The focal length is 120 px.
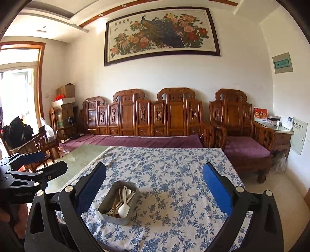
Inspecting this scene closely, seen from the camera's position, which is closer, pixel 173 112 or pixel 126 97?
pixel 173 112

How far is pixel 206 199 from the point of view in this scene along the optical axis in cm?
42.9

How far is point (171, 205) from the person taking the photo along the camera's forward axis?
1.398 ft

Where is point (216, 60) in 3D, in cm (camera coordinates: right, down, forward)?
(89.4, -99.9, 131.4)

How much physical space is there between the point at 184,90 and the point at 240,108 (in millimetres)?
860

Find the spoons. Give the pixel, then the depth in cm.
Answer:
(124, 210), 37.3 cm

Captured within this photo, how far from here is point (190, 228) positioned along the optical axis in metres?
0.302

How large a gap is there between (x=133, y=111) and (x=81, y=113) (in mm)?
1121

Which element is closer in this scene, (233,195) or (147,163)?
(233,195)

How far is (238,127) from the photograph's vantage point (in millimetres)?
1362

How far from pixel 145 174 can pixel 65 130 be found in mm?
1776

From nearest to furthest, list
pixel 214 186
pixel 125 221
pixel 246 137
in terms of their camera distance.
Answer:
1. pixel 214 186
2. pixel 125 221
3. pixel 246 137

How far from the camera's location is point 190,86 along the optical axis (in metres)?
1.516

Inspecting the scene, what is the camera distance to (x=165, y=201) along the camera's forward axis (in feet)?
1.481

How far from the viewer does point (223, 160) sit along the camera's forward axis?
712 mm

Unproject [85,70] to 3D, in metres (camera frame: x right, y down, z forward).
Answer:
(-1.319, -1.159, 1.780)

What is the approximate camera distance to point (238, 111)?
1.354 metres

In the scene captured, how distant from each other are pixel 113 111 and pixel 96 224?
1674 millimetres
